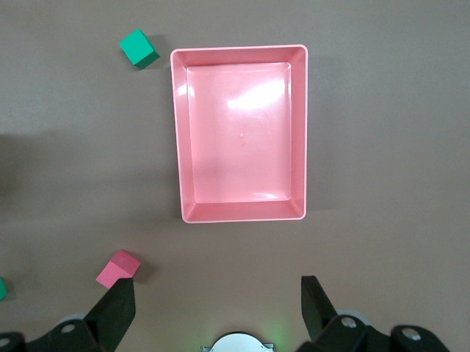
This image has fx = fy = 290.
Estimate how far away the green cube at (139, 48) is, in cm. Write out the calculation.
Actual span ≈ 5.2 cm
Opposite edges: (128, 57), (150, 42)
Span in the image = √((150 − 128)² + (57 − 42)²) = 27 px
Distance from the camera = focal length × actual span ÷ span in the image = 290 × 5.2 ÷ 27 = 55.9 cm
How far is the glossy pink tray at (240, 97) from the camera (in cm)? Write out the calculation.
Actual span ≈ 32.7 cm
Opposite edges: (238, 47), (245, 220)
Span in the image = √((245 − 238)² + (220 − 47)²) = 173 px
Distance from the camera = focal length × actual span ÷ span in the image = 290 × 32.7 ÷ 173 = 54.8 cm
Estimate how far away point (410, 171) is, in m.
0.634
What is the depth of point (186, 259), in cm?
68.2
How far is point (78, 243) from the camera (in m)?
0.674
